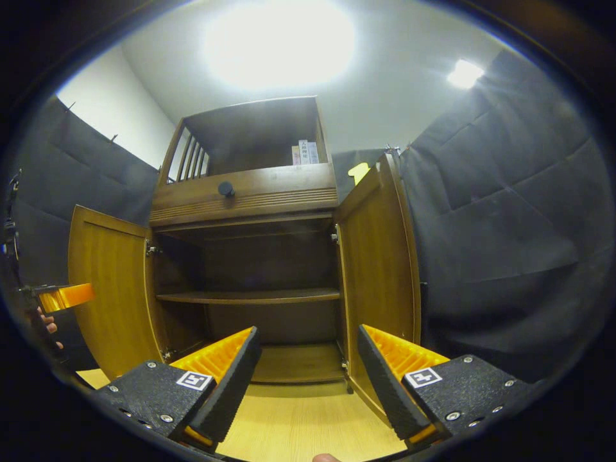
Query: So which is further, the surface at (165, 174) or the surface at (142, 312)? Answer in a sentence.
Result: Ranking the surface at (165, 174) and the surface at (142, 312) by depth, the farther comes out as the surface at (165, 174).
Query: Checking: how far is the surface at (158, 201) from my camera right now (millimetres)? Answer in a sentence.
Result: The z-distance from the camera to the surface at (158, 201) is 289 millimeters.
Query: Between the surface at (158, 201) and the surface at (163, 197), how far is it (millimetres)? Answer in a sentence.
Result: Going straight from the surface at (163, 197) to the surface at (158, 201) covers 14 millimeters.
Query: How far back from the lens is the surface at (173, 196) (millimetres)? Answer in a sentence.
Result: The surface at (173, 196) has a depth from the camera of 292 millimeters.
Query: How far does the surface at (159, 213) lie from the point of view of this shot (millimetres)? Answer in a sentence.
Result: Seen from the camera, the surface at (159, 213) lies at a depth of 283 millimeters.
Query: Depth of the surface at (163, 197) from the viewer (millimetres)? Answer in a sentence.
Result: The surface at (163, 197) is at a depth of 291 millimeters.
